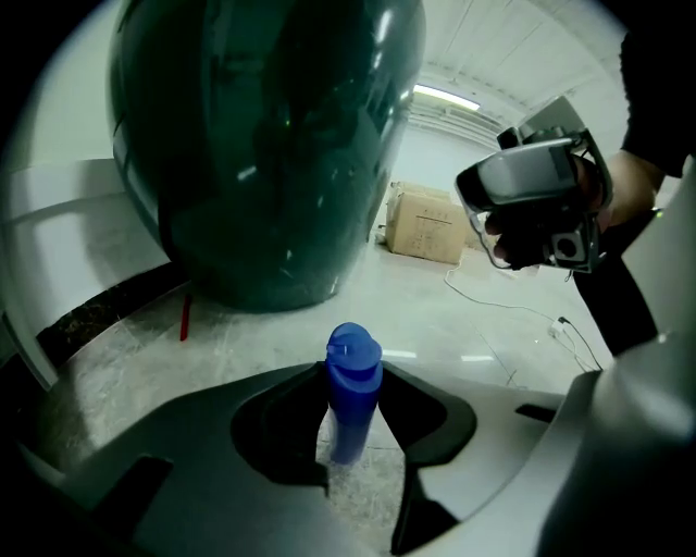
What's the 3D distance the cardboard box near 425,227 to the point at 296,345?
Answer: About 1205 mm.
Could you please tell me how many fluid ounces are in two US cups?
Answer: 16 US fluid ounces
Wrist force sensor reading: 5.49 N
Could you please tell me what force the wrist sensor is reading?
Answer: 5.49 N
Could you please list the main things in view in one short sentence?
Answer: I can see a large glossy dark green rounded object, a blue cylindrical item in a gripper, a cardboard box, a hand holding a grey and black device, cables on the floor and a thin red object.
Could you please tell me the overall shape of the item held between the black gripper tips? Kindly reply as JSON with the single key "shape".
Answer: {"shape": "cylindrical"}
How far is the slim blue bottle near 355,381 from where the picture was taken?
Answer: About 87 mm.
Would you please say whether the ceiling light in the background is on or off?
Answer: It is on.
